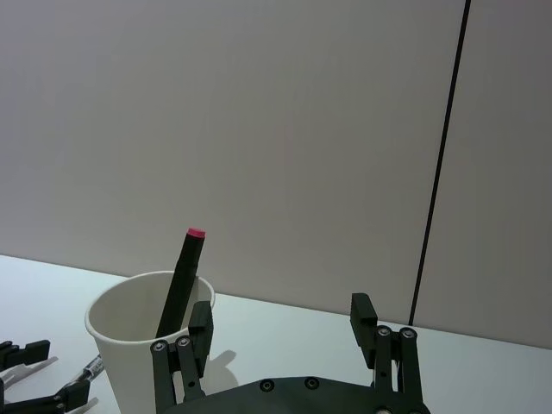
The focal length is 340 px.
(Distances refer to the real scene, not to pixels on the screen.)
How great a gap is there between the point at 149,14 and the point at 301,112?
19.6 centimetres

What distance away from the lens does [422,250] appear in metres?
0.374

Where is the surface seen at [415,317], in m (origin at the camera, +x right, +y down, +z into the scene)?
(0.169, 0.132, 0.403)

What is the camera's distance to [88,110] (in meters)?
0.427

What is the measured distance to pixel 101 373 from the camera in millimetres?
336

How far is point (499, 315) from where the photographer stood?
37.5 cm

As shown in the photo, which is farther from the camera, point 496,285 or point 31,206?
point 31,206

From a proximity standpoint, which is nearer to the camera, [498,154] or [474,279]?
[498,154]

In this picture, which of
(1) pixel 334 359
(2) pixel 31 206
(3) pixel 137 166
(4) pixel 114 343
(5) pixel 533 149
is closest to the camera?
(4) pixel 114 343

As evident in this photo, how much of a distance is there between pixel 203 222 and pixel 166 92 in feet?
0.530

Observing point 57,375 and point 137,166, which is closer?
point 57,375

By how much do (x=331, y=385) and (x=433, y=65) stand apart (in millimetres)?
309

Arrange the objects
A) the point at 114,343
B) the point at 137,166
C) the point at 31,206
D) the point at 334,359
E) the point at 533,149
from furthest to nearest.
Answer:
the point at 31,206, the point at 137,166, the point at 334,359, the point at 533,149, the point at 114,343

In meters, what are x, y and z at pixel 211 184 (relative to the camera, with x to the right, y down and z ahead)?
(-0.076, -0.028, 0.415)

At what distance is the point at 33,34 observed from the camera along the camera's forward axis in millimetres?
410

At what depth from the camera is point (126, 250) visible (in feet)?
1.605

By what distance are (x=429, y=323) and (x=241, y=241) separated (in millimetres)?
247

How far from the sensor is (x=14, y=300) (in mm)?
449

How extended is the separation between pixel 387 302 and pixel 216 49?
0.346 m

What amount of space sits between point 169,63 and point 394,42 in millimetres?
238

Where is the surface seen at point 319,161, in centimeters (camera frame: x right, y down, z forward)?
(4.9, -5.0, 37.0)

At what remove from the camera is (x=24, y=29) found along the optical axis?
41.1 cm

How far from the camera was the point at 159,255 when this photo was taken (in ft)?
1.561
